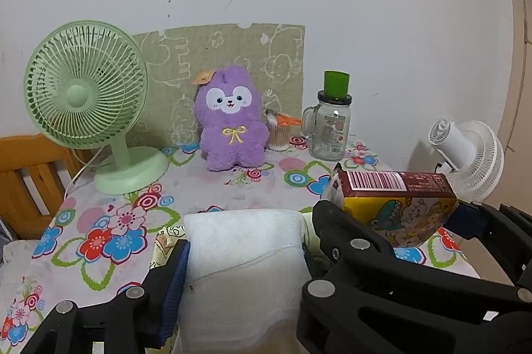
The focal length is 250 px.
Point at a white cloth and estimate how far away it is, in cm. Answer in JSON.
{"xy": [247, 276], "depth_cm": 9.5}
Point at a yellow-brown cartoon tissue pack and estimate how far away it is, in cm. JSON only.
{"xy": [405, 207], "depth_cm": 9.9}
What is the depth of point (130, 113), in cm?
36.0
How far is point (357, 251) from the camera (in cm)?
7.4
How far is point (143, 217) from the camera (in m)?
0.384
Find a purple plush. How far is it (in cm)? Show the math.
Location: (229, 102)
Opposite edges: (199, 123), (260, 113)
Apparent size = sqrt((260 - 199)^2 + (123 - 113)^2) = 62 px
Physical size ≈ 12.4 cm
Distance = focal length * physical size / apparent size = 250 * 12.4 / 62 = 50.0 cm
